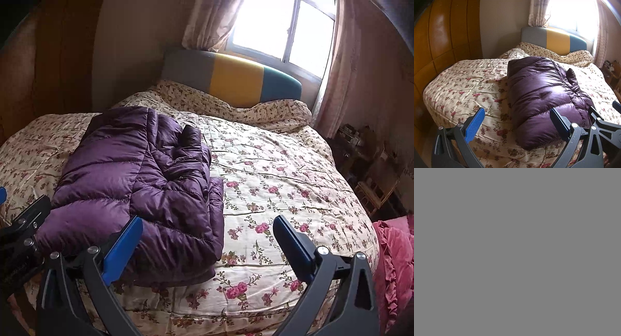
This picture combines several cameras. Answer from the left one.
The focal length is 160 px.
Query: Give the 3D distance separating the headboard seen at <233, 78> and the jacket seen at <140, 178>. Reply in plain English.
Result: I'd say 110.2 cm.
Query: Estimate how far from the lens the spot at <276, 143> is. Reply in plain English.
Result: Estimated at 55.4 cm.
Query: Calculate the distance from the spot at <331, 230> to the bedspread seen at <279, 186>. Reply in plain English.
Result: My estimate is 17.9 cm.
